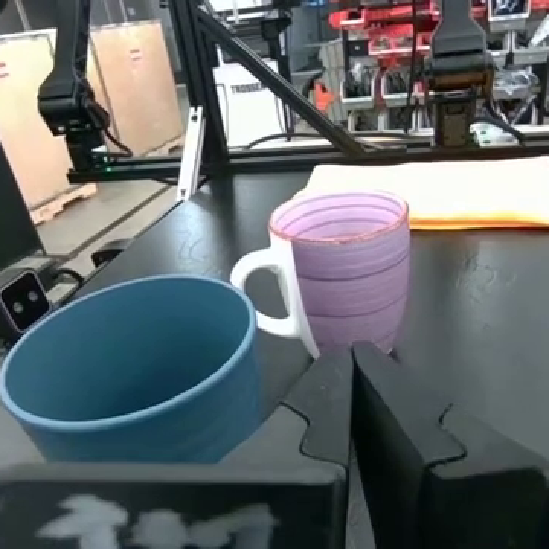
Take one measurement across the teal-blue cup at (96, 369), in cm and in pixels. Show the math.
True size ≈ 8.4 cm
Edges: (0, 369), (260, 369)
Size in the image = 260 − 0 = 260 px
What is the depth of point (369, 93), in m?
2.293
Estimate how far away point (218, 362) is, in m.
0.210
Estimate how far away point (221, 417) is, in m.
0.151
